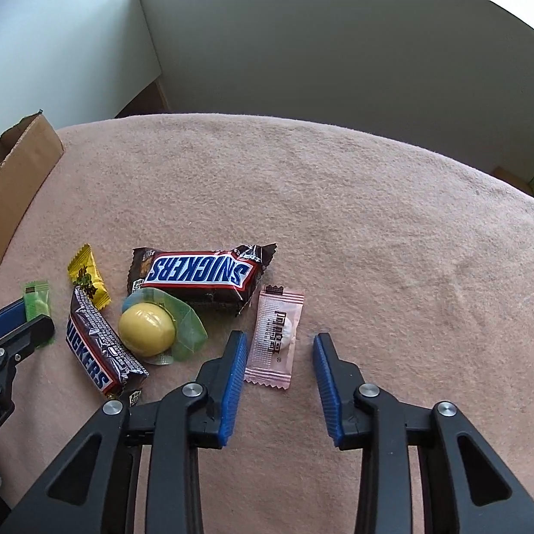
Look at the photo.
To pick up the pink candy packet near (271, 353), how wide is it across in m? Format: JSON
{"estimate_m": 0.020}

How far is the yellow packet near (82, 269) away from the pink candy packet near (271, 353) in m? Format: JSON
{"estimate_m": 0.130}

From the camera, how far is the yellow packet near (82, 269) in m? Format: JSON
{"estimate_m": 0.138}

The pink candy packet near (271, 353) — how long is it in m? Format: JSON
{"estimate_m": 0.049}

